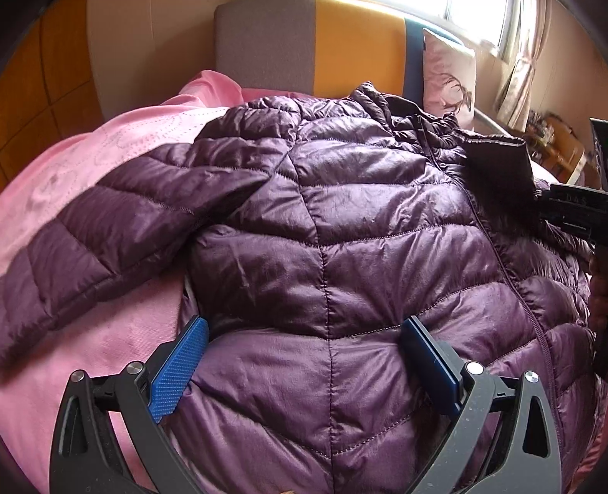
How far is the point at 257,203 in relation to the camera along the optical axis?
0.13m

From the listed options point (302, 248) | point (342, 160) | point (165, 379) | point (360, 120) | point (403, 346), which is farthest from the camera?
point (360, 120)

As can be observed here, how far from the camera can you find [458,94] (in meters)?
0.66

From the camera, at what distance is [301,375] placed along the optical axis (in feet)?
0.29

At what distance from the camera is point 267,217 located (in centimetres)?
12.9

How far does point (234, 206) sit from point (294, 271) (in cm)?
5.4

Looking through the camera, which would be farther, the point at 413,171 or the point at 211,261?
the point at 413,171

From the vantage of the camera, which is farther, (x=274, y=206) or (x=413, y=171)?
(x=413, y=171)

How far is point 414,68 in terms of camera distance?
2.247ft

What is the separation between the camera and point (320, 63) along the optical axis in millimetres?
677

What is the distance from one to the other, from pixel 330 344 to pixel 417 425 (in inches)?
2.20

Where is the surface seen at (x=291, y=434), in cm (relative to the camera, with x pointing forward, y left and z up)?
(7.3, 0.5, -7.4)

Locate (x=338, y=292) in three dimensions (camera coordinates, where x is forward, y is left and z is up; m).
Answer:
(0.110, -0.016, -0.021)

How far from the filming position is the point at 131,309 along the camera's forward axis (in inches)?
4.18

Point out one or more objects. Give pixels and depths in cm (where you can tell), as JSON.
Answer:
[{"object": "purple quilted puffer jacket", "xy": [344, 212], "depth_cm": 13.2}, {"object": "pink bedspread", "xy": [94, 158]}, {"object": "headboard", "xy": [305, 47]}]

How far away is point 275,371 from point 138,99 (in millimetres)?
1351

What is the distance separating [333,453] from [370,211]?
0.12m

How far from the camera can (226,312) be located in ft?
0.39
